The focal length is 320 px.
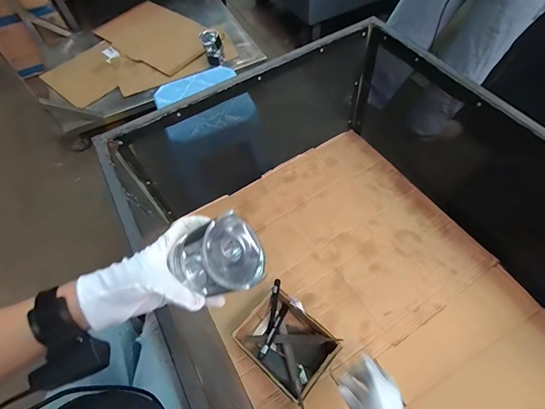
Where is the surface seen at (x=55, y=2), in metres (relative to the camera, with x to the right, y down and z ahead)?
(-1.118, -1.041, 1.651)

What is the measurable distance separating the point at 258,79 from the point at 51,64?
1.575m

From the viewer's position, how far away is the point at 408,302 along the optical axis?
2.582 ft

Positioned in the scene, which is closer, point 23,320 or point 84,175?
point 23,320

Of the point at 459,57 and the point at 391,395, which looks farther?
the point at 459,57

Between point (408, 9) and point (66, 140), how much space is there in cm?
143.4

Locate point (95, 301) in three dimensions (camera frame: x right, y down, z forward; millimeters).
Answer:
(-185, 102, 336)

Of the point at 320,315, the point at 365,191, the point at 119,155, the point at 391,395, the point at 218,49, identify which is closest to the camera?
the point at 391,395

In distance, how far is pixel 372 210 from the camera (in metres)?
0.927

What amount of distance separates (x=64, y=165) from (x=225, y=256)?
4.846 feet

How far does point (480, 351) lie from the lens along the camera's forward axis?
711mm

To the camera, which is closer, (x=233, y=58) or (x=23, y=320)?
(x=23, y=320)

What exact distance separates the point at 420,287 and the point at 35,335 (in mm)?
779

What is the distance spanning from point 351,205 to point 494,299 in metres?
0.412

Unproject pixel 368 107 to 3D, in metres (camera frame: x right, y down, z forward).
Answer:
(0.310, -0.312, 1.034)

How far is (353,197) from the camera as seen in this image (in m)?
0.952

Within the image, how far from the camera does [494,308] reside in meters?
0.750

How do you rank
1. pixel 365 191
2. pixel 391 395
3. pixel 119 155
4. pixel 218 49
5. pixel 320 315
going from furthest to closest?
pixel 218 49 > pixel 365 191 > pixel 320 315 > pixel 119 155 > pixel 391 395

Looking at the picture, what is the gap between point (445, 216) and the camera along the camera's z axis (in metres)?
0.902

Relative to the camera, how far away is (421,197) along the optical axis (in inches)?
37.00

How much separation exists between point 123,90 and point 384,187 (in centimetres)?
123.2

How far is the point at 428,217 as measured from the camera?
902mm

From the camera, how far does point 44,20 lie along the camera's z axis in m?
1.687
